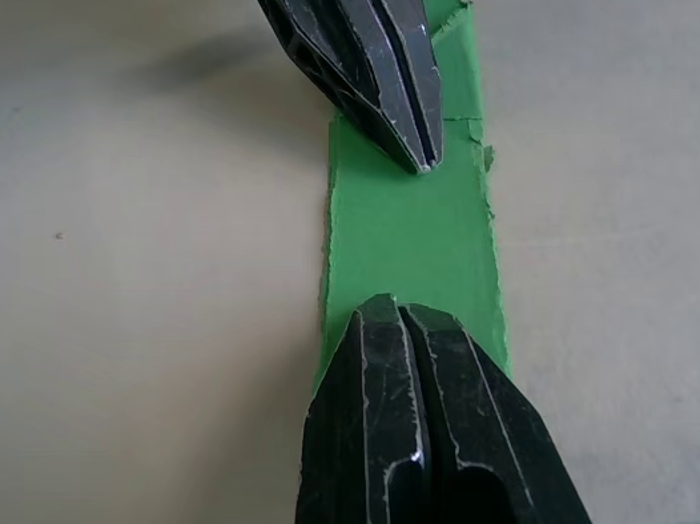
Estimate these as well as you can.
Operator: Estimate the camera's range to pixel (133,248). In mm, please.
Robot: 123 mm
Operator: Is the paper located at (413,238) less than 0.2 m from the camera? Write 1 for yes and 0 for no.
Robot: 1
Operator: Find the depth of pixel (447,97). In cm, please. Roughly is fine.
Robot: 13 cm
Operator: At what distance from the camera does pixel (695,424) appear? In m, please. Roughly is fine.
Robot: 0.10 m
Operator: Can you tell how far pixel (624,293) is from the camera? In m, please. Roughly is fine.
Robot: 0.11 m
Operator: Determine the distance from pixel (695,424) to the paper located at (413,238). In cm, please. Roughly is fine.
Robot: 7 cm
